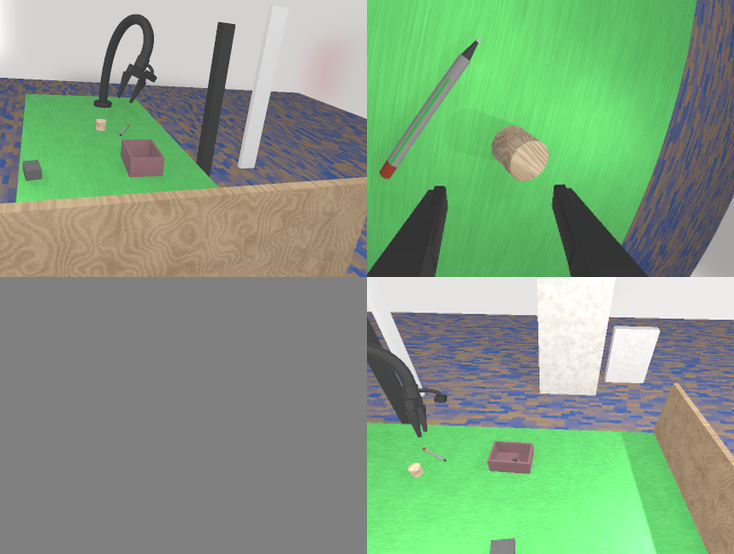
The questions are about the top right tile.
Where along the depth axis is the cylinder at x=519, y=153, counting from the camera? 25.5 cm
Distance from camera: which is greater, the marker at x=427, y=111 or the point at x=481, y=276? the point at x=481, y=276
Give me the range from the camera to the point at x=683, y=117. 191.3 cm
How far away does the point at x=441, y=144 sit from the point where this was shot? 25.4 cm
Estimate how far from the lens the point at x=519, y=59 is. 26.6 cm
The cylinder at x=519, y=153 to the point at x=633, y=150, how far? 22.9 cm
